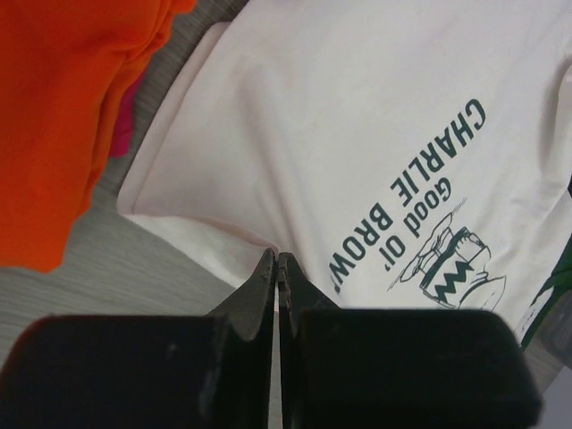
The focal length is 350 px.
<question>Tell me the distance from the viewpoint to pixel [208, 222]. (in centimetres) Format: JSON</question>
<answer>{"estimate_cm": 22.1}</answer>
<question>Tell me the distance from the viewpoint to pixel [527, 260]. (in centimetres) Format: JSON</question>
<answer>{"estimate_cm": 44.5}</answer>
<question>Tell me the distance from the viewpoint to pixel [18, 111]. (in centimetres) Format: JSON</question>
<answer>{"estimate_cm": 13.0}</answer>
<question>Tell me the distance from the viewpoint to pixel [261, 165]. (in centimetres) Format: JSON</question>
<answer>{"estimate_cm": 23.1}</answer>
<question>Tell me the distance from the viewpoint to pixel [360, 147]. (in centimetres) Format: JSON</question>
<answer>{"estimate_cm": 26.6}</answer>
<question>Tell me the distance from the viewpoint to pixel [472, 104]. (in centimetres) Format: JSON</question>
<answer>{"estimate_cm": 30.3}</answer>
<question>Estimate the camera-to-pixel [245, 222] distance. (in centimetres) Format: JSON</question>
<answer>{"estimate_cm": 23.7}</answer>
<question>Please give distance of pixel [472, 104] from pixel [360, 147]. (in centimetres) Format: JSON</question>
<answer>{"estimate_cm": 12.1}</answer>
